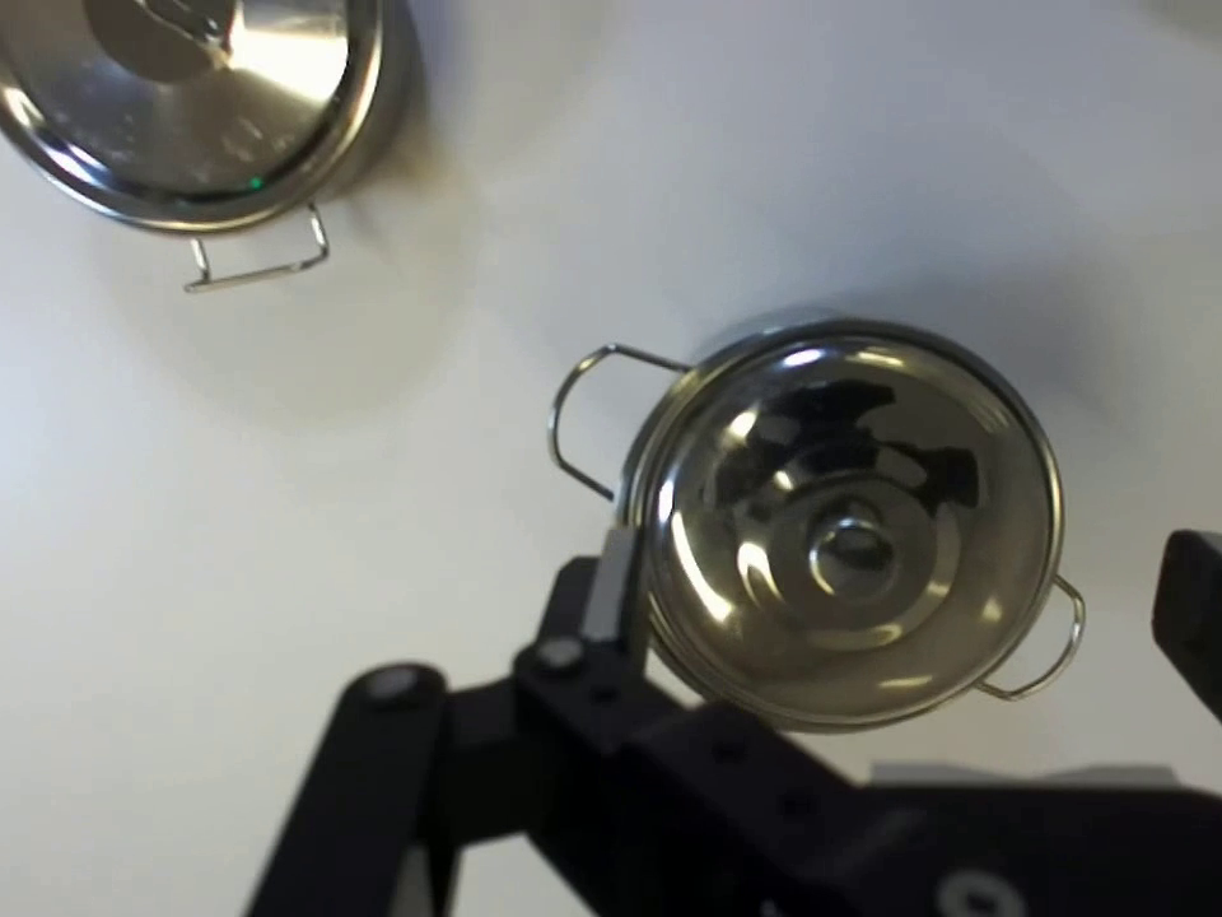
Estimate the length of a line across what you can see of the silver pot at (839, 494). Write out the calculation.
True span ≈ 8.8 cm
Opposite edges: (779, 328), (856, 729)
Apparent span = √((856 - 779)² + (729 - 328)²) = 408 px
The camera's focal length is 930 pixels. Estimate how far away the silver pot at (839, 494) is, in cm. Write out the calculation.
Distance from the camera = focal length · true span / apparent span = 930 · 8.8 / 408 = 20.1 cm
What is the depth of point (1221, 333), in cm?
25.3
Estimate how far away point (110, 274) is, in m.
0.261
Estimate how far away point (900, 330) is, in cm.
18.8
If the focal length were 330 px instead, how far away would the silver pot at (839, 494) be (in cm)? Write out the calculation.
Distance from the camera = focal length · true span / apparent span = 330 · 8.8 / 408 = 7.1 cm
